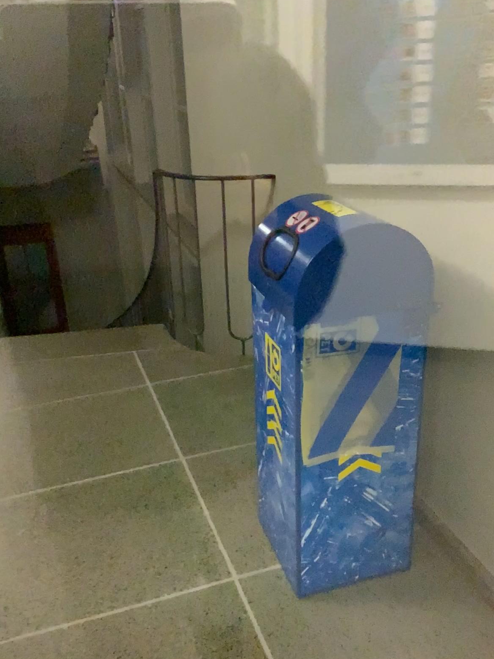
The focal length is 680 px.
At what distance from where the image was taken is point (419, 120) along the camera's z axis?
1921 mm

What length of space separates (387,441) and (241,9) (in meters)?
2.32

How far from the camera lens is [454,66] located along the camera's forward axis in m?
1.73

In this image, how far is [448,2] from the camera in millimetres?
1714

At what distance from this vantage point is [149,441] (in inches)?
38.4

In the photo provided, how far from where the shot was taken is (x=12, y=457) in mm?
2607

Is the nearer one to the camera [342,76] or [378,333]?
[378,333]

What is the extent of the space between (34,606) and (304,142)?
1.60 m

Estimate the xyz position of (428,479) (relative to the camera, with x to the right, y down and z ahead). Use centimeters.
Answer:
(57, 47, 213)

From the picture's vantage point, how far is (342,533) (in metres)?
1.90

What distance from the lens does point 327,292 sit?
1113 millimetres

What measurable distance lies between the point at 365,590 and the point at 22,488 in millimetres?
1251

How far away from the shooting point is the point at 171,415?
90 cm

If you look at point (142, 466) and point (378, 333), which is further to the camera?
point (378, 333)

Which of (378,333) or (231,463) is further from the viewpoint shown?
(378,333)

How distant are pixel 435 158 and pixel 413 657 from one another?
1.33 metres

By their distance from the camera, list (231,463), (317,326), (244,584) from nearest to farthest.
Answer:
(231,463) → (317,326) → (244,584)

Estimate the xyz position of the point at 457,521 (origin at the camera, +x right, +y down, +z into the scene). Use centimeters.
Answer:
(64, 58, 206)

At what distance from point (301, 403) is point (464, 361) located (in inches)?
20.7

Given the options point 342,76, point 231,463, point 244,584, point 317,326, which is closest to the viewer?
point 231,463

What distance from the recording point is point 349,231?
5.31ft

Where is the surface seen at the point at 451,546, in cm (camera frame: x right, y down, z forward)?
(64, 67, 209)

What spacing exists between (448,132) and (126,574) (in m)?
1.40
